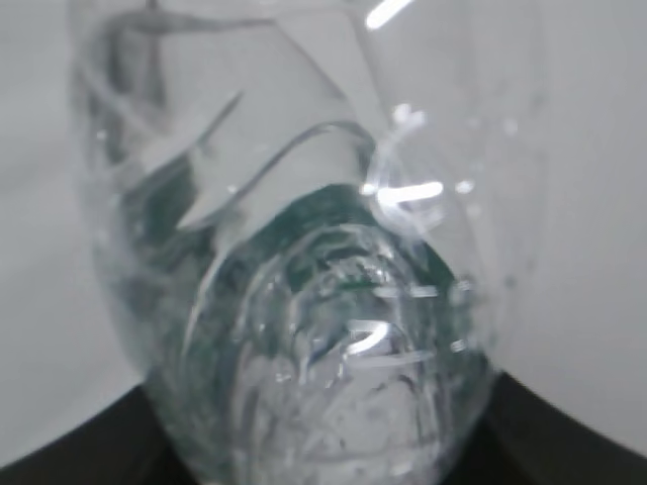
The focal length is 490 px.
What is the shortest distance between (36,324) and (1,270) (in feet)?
0.096

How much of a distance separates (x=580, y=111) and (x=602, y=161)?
0.098 feet

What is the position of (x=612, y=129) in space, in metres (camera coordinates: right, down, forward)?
(0.149, -0.049, 0.260)

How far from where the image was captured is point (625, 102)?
10.28 inches

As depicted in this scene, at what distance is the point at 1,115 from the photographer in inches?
9.13

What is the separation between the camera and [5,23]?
0.769 feet

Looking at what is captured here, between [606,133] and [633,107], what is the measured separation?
0.019 m

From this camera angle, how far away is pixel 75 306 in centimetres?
23.2

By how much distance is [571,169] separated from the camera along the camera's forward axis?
0.261 metres

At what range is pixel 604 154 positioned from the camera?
25.9 cm

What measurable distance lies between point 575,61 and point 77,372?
11.82 inches

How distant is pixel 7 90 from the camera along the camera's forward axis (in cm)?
23.3

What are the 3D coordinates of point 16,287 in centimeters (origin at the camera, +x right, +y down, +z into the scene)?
(-13.9, 2.9, 22.6)

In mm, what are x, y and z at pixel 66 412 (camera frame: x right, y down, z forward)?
(-117, 85, 226)

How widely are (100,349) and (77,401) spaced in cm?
2.4

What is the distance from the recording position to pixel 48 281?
230 mm

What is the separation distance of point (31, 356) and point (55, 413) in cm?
2.8

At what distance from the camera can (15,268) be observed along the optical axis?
0.227m
